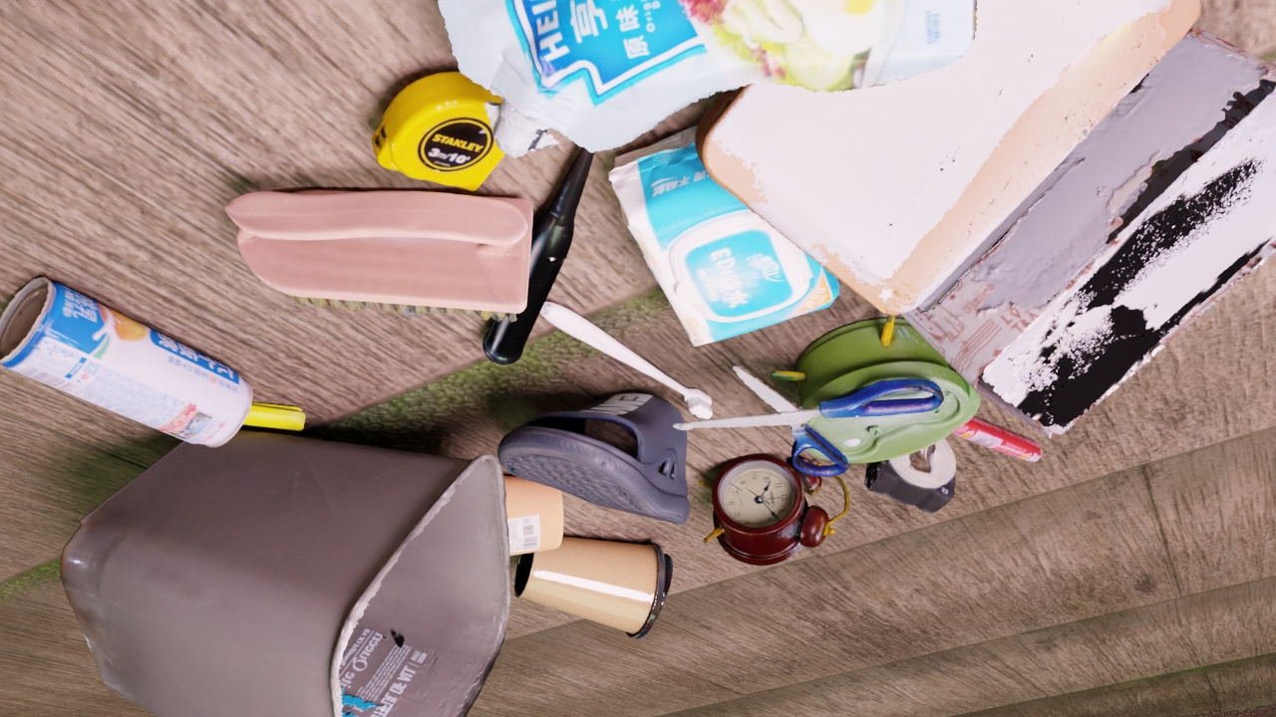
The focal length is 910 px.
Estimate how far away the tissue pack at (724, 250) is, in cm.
48.1
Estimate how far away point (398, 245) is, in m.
0.430
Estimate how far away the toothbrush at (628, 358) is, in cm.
62.0
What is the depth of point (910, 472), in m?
0.711
